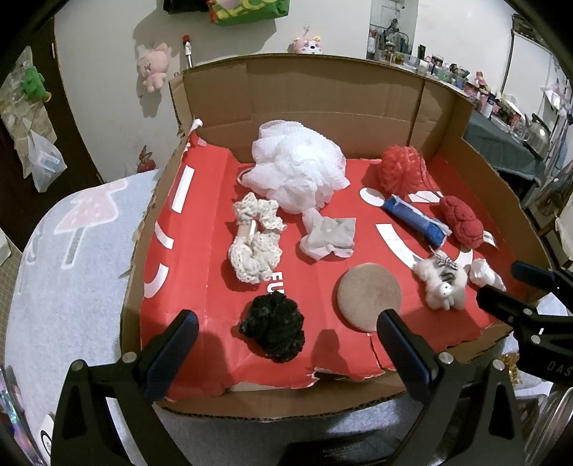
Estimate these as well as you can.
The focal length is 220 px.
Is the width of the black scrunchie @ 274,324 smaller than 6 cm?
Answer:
Yes
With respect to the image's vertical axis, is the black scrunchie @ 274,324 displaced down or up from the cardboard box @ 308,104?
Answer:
Down
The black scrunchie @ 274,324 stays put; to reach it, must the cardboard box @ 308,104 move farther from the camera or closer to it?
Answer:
Closer
